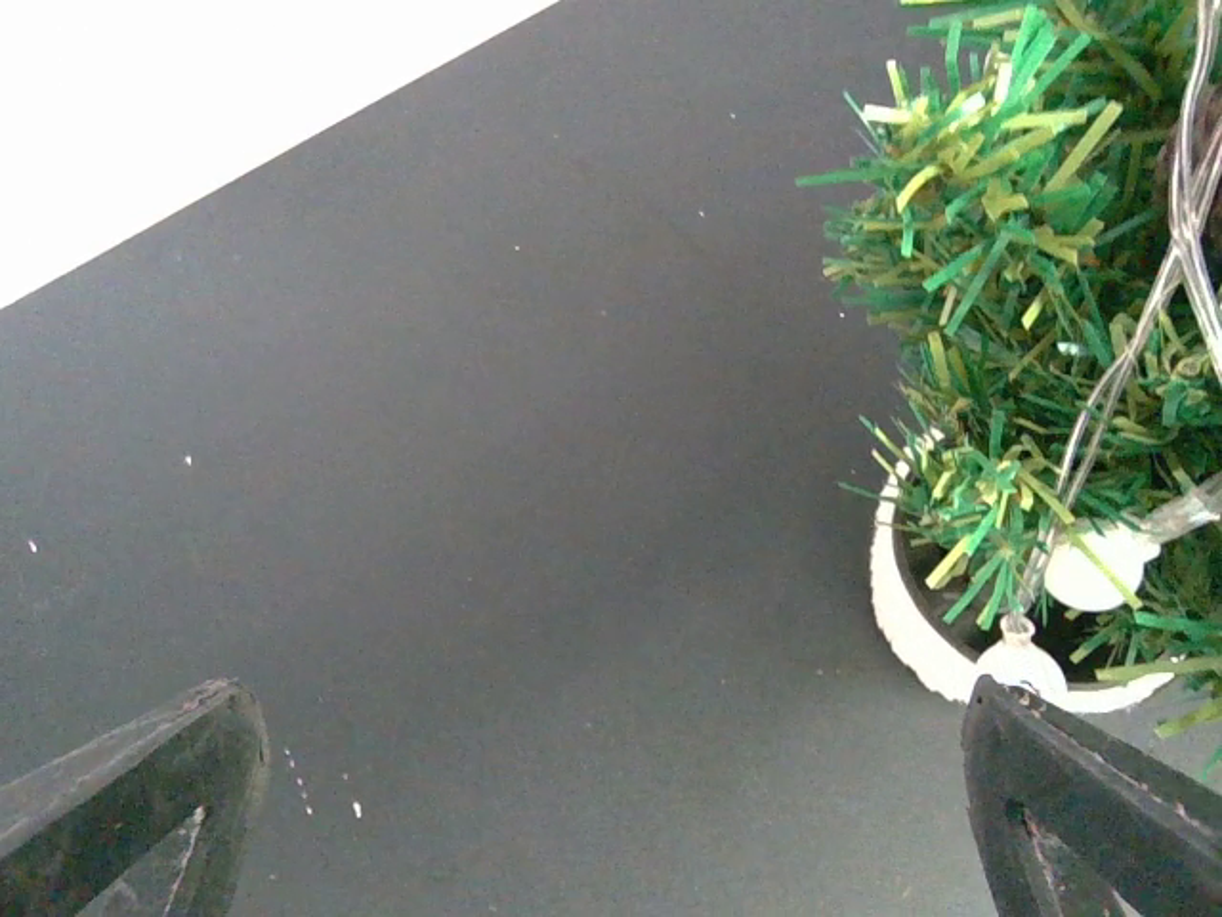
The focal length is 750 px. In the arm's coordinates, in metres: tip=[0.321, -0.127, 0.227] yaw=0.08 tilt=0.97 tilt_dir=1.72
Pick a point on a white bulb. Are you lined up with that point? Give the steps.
White bulb: pixel (1075, 581)
Going straight down, the gripper lands at: (683, 831)
Offset right in the image ≈ 0.072 m
Offset up in the image ≈ 0.025 m
Image right, in the arm's axes = (cos(yaw), sin(yaw)) = (cos(0.08), sin(0.08)) = (0.997, 0.080)
Image up, in the arm's axes = (-sin(yaw), cos(yaw)) = (-0.080, 0.997)
Move = offset right × image right + offset up × image up = 0.072 × (0.997, 0.080) + 0.025 × (-0.080, 0.997) = (0.070, 0.031) m
Goal = tip + move = (0.321, -0.127) + (0.070, 0.031) = (0.391, -0.096) m
Distance to move = √(0.070² + 0.031²) = 0.077 m
Lined up (within 0.02 m)? 0.077 ≥ 0.02, so no
